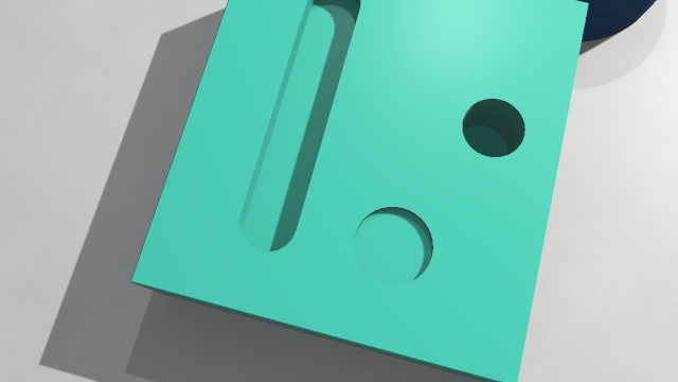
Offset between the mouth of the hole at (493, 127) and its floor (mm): 30
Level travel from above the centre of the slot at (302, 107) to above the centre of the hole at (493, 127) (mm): 77
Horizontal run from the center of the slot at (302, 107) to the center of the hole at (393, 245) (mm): 67
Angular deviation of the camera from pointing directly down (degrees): 15
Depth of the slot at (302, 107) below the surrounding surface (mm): 11
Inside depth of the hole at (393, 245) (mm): 3
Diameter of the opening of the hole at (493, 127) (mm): 25
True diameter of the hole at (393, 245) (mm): 30
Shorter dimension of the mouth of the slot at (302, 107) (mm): 23
